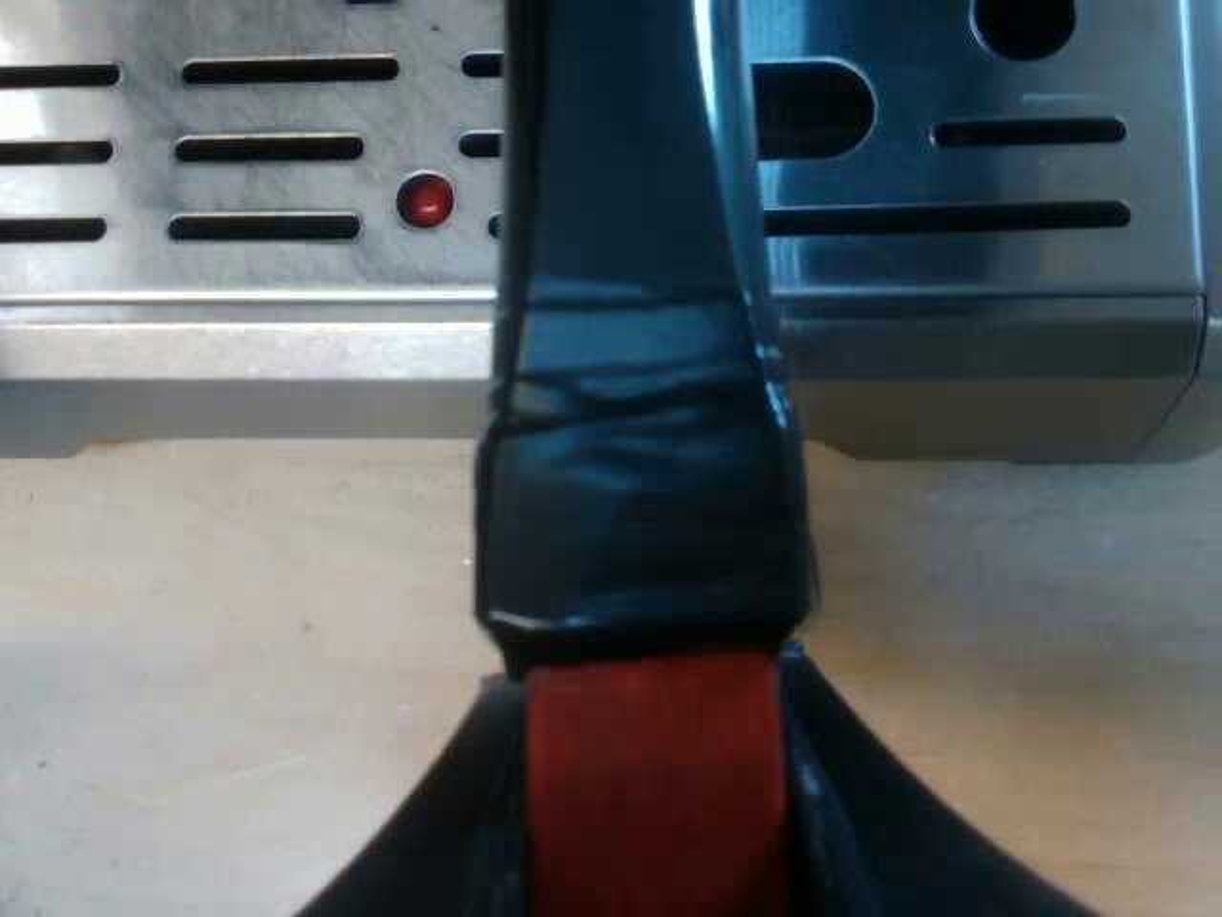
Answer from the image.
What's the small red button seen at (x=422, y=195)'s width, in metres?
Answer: 0.010 m.
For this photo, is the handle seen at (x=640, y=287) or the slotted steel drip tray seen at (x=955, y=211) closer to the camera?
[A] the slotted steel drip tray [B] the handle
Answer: [B] the handle
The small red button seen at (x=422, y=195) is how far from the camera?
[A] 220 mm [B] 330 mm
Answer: [A] 220 mm
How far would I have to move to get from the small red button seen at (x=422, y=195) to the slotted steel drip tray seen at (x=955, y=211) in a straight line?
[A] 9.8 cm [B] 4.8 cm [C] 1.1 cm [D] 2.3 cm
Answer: [A] 9.8 cm
